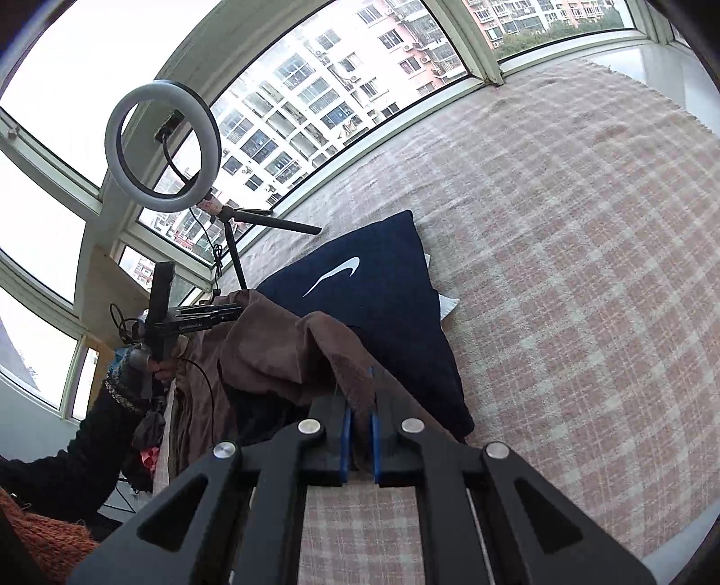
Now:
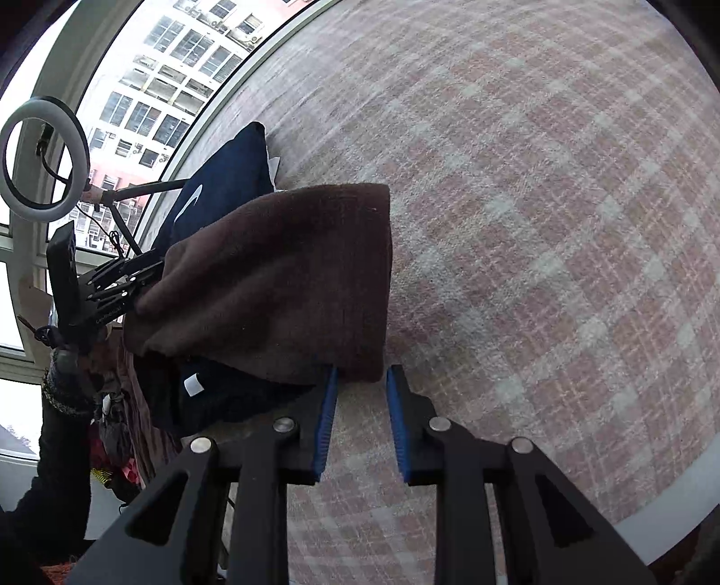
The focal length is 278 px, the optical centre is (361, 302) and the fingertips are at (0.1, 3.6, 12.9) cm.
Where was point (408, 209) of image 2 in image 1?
[538, 346]
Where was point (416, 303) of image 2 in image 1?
[529, 413]
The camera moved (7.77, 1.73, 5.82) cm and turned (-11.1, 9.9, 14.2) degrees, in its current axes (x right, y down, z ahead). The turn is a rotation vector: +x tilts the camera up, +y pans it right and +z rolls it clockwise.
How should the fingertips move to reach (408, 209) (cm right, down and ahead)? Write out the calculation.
Same point in image 1: (538, 346)
Lens distortion: too large to triangulate
Depth ~ 14.4 cm
Right of the camera ~ 2.6 cm
Down from the camera ~ -5.1 cm
From the fingertips = (right, down, depth) - fingertips = (2.6, -5.1, 14.4) - (0.1, 3.6, 12.9) = (2.5, -8.7, 1.5) cm
Is that point where the fingertips would close? no
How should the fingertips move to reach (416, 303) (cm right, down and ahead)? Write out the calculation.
Same point in image 1: (529, 413)
Lens distortion: too large to triangulate
Depth ~ 13.5 cm
Right of the camera = (x - centre x) * depth / focal length = (416 - 361) * 13.5 / 278 = 2.7 cm
Down from the camera = (y - centre y) * depth / focal length = (303 - 302) * 13.5 / 278 = 0.0 cm
From the fingertips = (right, down, depth) - fingertips = (2.7, 0.0, 13.5) - (0.1, 3.6, 12.9) = (2.6, -3.6, 0.6) cm
Is that point where the fingertips would close? no
